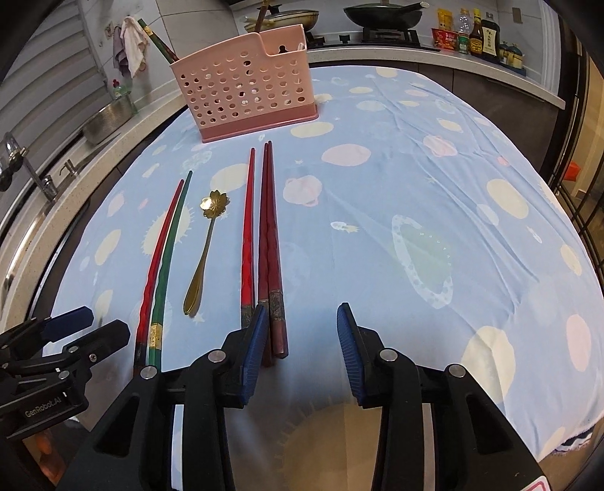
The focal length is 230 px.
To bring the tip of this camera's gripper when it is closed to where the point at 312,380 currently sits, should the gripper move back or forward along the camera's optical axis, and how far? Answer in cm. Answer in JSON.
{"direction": "back", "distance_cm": 2.1}

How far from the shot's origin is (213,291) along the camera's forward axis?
6.00 inches

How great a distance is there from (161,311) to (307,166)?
18.2 cm

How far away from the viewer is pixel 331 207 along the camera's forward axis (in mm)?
178

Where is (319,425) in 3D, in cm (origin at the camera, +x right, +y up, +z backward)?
(0.8, -8.5, -9.3)

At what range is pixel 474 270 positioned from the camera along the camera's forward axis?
0.124m

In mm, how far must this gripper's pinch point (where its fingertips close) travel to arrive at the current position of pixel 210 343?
62

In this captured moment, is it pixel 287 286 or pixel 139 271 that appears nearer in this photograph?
pixel 287 286

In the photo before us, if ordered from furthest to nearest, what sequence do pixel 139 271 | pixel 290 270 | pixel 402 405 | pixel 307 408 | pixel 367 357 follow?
1. pixel 139 271
2. pixel 290 270
3. pixel 307 408
4. pixel 367 357
5. pixel 402 405

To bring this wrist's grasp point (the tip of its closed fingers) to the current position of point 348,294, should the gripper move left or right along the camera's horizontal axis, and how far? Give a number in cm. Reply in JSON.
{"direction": "right", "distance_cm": 2.5}

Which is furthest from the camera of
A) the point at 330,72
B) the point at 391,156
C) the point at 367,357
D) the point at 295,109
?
the point at 330,72

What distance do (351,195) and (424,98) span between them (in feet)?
1.008

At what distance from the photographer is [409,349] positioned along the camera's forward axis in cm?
10.8

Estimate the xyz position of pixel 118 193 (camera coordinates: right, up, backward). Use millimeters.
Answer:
(-313, 102, -295)

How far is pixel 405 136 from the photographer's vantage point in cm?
22.5

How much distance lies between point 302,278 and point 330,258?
2.2cm

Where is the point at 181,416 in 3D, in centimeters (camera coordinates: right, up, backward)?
(-7.3, -9.7, -10.1)

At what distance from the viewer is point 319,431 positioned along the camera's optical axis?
0.299 feet

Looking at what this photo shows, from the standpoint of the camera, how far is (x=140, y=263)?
0.185 metres

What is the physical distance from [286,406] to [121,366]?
0.443 feet

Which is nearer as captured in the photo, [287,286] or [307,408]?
[307,408]

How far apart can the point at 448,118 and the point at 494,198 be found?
0.180 metres

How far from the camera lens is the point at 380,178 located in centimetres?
18.8

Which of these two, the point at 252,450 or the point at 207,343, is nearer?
the point at 252,450

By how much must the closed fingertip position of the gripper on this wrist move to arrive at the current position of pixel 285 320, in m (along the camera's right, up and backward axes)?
(-0.011, -0.002, -0.002)

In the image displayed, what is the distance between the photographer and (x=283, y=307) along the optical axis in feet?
0.447

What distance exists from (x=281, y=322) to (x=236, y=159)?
20.4 centimetres
